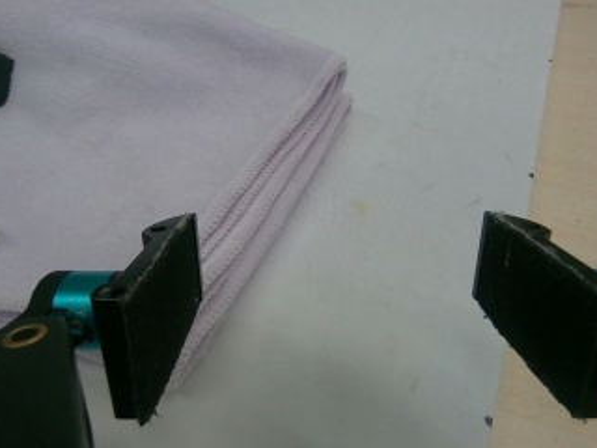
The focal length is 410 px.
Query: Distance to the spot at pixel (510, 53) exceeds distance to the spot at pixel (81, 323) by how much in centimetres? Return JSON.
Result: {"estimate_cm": 21.4}
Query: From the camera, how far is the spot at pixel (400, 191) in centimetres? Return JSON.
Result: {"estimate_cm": 19.8}
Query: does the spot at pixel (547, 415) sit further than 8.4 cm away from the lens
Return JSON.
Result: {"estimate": true}
